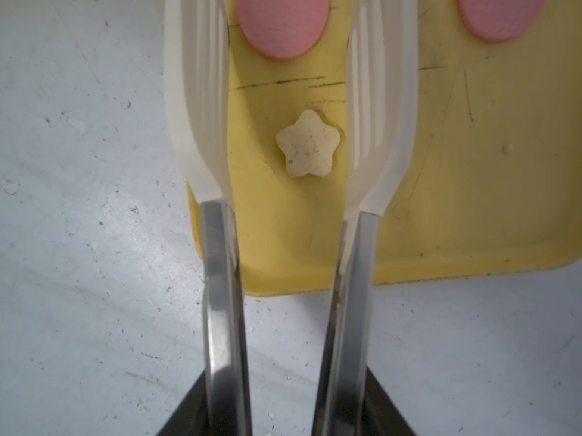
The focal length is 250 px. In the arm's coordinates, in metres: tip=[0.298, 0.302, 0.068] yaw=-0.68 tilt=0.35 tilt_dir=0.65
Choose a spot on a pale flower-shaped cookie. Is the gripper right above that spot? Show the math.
Pale flower-shaped cookie: pixel (307, 140)
Spot straight below the gripper: (280, 305)
Gap right in the image ~ 0.013 m
Gap up in the image ~ 0.085 m
Image right, in the arm's axes = (cos(yaw), sin(yaw)) = (cos(-0.68), sin(-0.68)) = (0.778, -0.629)
Image up, in the arm's axes = (-sin(yaw), cos(yaw)) = (0.629, 0.778)
Move = gap right * image right + gap up * image up = 0.013 * (0.778, -0.629) + 0.085 * (0.629, 0.778) = (0.064, 0.058) m
New position = tip + move = (0.298, 0.302) + (0.064, 0.058) = (0.362, 0.360) m
Distance to move = sqrt(0.064**2 + 0.058**2) = 0.086 m
Lined up (within 0.02 m)? 0.086 >= 0.02, so no
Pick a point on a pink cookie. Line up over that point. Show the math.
Pink cookie: pixel (282, 25)
Spot straight below the gripper: (280, 305)
Gap right in the image ~ 0.000 m
Gap up in the image ~ 0.132 m
Image right, in the arm's axes = (cos(yaw), sin(yaw)) = (cos(-0.68), sin(-0.68)) = (0.778, -0.629)
Image up, in the arm's axes = (-sin(yaw), cos(yaw)) = (0.629, 0.778)
Move = gap right * image right + gap up * image up = 0.000 * (0.778, -0.629) + 0.132 * (0.629, 0.778) = (0.083, 0.103) m
New position = tip + move = (0.298, 0.302) + (0.083, 0.103) = (0.381, 0.405) m
Distance to move = sqrt(0.083**2 + 0.103**2) = 0.132 m
Lined up to begin with (within 0.02 m)? 0.132 >= 0.02, so no
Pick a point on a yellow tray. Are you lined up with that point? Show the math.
Yellow tray: pixel (504, 202)
Spot straight below the gripper: (280, 305)
Gap right in the image ~ 0.123 m
Gap up in the image ~ 0.057 m
Image right, in the arm's axes = (cos(yaw), sin(yaw)) = (cos(-0.68), sin(-0.68)) = (0.778, -0.629)
Image up, in the arm's axes = (-sin(yaw), cos(yaw)) = (0.629, 0.778)
Move = gap right * image right + gap up * image up = 0.123 * (0.778, -0.629) + 0.057 * (0.629, 0.778) = (0.132, -0.033) m
New position = tip + move = (0.298, 0.302) + (0.132, -0.033) = (0.430, 0.269) m
Distance to move = sqrt(0.132**2 + (-0.033)**2) = 0.136 m
Lined up (within 0.02 m)? 0.136 >= 0.02, so no
